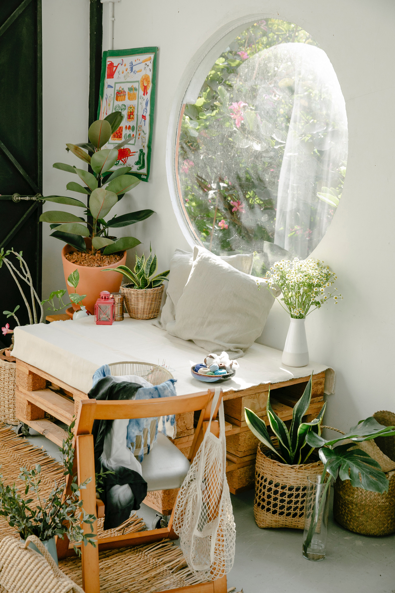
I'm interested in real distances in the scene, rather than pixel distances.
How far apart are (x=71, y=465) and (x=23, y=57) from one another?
3125 mm

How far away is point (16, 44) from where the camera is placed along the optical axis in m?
3.80

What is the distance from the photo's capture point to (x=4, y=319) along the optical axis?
13.2 ft

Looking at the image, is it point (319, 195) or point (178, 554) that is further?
point (319, 195)

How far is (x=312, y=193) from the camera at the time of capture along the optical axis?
2.83 meters

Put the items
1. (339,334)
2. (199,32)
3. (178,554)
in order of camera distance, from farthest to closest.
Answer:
1. (199,32)
2. (339,334)
3. (178,554)

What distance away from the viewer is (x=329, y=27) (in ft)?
8.53

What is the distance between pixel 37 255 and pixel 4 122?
0.96 m

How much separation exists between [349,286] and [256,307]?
1.57 ft

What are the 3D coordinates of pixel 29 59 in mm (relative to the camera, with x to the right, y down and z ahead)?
(-1185, -1667, 3873)

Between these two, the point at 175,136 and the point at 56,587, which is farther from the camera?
the point at 175,136

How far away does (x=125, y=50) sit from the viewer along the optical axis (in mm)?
3830

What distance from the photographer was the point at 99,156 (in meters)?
3.40

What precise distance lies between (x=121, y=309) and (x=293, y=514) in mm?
1598

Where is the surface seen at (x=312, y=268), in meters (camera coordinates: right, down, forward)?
(0.54, -0.13, 2.61)

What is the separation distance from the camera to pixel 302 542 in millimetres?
2262

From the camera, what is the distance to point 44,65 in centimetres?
399

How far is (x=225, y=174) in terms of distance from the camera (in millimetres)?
3303

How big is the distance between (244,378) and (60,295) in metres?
1.46

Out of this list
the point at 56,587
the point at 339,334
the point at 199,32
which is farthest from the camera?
the point at 199,32

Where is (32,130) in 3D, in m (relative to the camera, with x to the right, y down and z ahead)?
(-1.19, -1.19, 3.96)

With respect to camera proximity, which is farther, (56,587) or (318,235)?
(318,235)

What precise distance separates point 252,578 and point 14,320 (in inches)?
107
